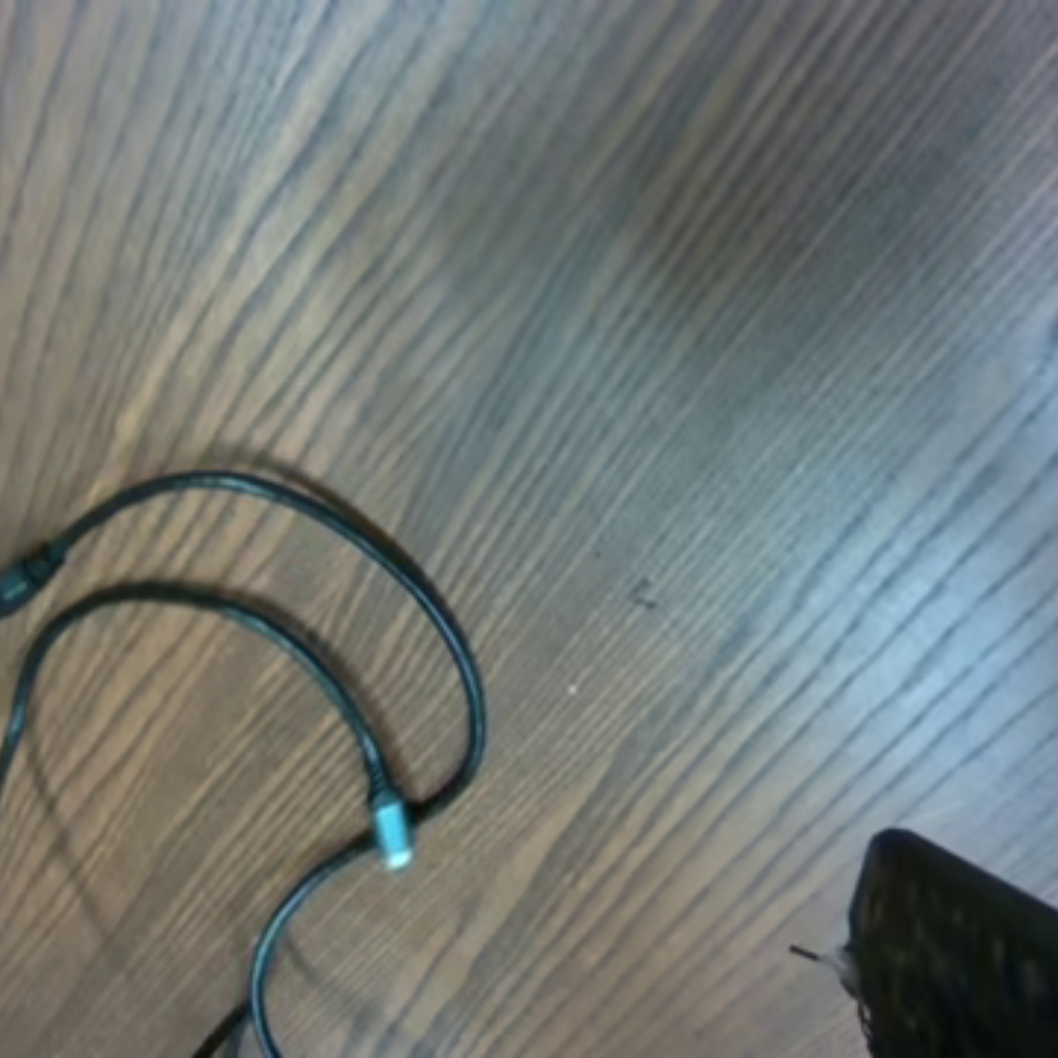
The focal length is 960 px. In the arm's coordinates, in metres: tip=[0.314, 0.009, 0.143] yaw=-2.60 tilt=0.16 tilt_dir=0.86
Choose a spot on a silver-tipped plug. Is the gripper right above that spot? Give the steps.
Silver-tipped plug: pixel (386, 809)
Going straight down, the gripper lands at: (497, 379)
Gap right in the picture ≈ -0.025 m
Gap up in the picture ≈ -0.137 m
Picture right, in the arm's axes = (cos(yaw), sin(yaw)) = (cos(-2.60), sin(-2.60)) = (-0.857, -0.516)
Picture up, in the arm's axes = (-sin(yaw), cos(yaw)) = (0.516, -0.857)
Move = gap right × picture right + gap up × picture up = -0.025 × (-0.857, -0.516) + (-0.137) × (0.516, -0.857) = (-0.049, 0.130) m
Goal = tip + move = (0.314, 0.009) + (-0.049, 0.130) = (0.265, 0.139) m
Distance to move = √((-0.049)² + 0.130²) = 0.139 m
Lined up (within 0.02 m)? 0.139 ≥ 0.02, so no
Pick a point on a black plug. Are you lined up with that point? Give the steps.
Black plug: pixel (27, 574)
Going straight down, the gripper lands at: (497, 379)
Gap right in the picture ≈ -0.133 m
Gap up in the picture ≈ -0.067 m
Picture right, in the arm's axes = (cos(yaw), sin(yaw)) = (cos(-2.60), sin(-2.60)) = (-0.857, -0.516)
Picture up, in the arm's axes = (-sin(yaw), cos(yaw)) = (0.516, -0.857)
Move = gap right × picture right + gap up × picture up = -0.133 × (-0.857, -0.516) + (-0.067) × (0.516, -0.857) = (0.079, 0.126) m
Goal = tip + move = (0.314, 0.009) + (0.079, 0.126) = (0.393, 0.135) m
Distance to move = √(0.079² + 0.126²) = 0.149 m
Lined up (within 0.02 m)? 0.149 ≥ 0.02, so no
